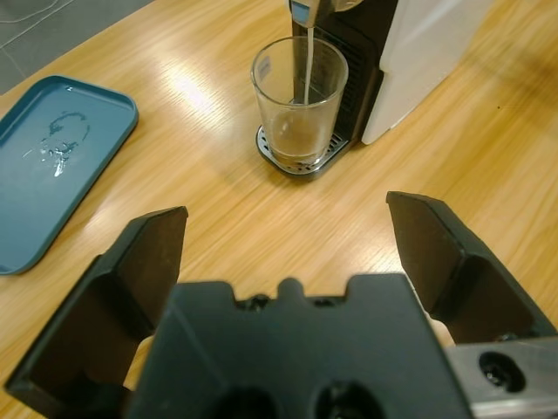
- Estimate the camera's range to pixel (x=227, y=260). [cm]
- approximately 25.8 centimetres
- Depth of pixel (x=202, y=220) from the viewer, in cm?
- approximately 27.3 centimetres
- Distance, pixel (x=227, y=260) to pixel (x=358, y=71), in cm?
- approximately 20.2 centimetres
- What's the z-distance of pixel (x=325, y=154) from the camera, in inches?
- approximately 10.4 inches
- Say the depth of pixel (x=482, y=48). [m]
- approximately 0.349 metres
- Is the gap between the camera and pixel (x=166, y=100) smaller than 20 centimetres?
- no
